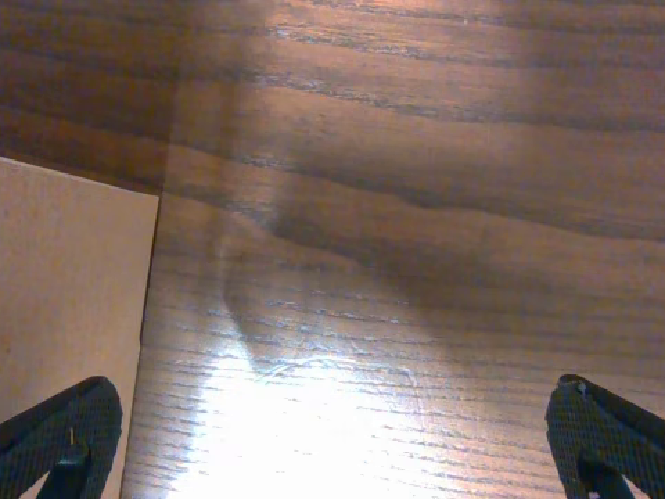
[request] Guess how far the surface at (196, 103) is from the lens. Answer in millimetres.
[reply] approx. 142 mm
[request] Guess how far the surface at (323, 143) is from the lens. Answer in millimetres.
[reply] approx. 137 mm
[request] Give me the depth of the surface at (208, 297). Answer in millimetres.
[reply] approx. 139 mm
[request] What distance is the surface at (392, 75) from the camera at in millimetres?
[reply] approx. 133 mm
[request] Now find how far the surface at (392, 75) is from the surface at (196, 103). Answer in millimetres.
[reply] approx. 62 mm
